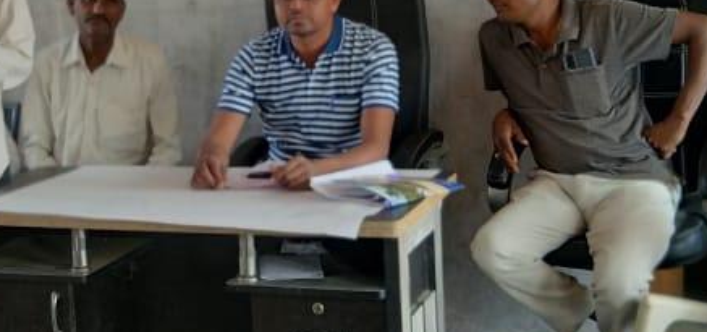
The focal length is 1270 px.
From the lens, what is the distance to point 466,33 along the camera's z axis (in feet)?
13.1

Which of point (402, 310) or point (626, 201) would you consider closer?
point (402, 310)

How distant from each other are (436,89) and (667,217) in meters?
1.01

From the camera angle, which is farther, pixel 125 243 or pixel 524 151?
pixel 524 151

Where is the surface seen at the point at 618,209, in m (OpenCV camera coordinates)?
(0.65, 0.11, 3.27)

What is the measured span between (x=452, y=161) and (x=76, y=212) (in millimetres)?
1549

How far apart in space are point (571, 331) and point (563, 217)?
30 cm

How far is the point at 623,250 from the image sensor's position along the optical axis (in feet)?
10.4

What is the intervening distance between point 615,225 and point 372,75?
706 millimetres

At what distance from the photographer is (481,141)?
13.3ft

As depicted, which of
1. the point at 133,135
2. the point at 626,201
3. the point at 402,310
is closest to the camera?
the point at 402,310

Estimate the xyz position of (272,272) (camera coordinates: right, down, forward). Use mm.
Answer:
(-183, 241, 2869)

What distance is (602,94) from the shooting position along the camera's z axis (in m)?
3.34

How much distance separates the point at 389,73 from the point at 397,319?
79cm

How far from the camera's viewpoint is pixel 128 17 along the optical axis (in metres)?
4.30

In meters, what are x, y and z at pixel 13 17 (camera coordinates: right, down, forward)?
(-0.87, -0.38, 3.19)

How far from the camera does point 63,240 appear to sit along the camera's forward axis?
320 cm

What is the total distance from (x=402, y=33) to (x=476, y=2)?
1.19ft

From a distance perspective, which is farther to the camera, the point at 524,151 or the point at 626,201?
the point at 524,151

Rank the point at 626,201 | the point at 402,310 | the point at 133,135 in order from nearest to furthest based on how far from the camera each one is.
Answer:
the point at 402,310 < the point at 626,201 < the point at 133,135

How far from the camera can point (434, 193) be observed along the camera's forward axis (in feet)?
9.47

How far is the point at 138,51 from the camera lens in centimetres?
393

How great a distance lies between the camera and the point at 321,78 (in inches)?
132
